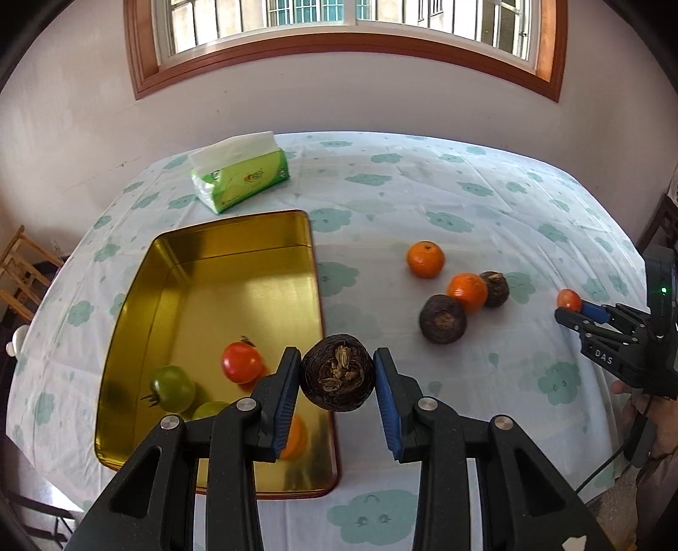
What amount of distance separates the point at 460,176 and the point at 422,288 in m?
0.293

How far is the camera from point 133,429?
14.6cm

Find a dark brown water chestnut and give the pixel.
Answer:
[337,377]

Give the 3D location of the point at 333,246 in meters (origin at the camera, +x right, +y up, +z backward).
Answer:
(-0.004, 0.046, -0.283)

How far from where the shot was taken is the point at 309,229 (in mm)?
226

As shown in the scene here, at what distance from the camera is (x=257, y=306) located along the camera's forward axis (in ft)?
0.766

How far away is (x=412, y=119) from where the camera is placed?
0.687m

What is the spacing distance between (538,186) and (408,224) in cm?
40.5

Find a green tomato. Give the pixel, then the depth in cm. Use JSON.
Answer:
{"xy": [171, 388], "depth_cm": 15.1}

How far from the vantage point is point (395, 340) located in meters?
0.210

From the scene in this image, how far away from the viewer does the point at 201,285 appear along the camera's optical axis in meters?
0.249

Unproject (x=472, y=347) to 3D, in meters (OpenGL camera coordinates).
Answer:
(0.118, -0.052, -0.202)

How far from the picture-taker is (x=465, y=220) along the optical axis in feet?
1.044

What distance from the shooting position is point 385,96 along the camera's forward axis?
2.079ft

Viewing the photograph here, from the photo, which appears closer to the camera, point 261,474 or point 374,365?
point 374,365

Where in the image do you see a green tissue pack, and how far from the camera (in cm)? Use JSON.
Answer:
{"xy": [239, 176], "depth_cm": 32.2}

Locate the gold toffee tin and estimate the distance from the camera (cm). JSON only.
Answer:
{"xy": [237, 271], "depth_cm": 26.1}

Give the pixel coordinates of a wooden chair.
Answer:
(21, 271)

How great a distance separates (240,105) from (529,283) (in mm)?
887

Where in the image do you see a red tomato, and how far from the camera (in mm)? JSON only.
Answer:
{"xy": [241, 362], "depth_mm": 172}

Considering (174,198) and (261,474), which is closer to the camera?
(261,474)

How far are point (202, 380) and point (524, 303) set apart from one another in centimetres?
32.2

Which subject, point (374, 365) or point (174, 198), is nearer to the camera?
point (374, 365)
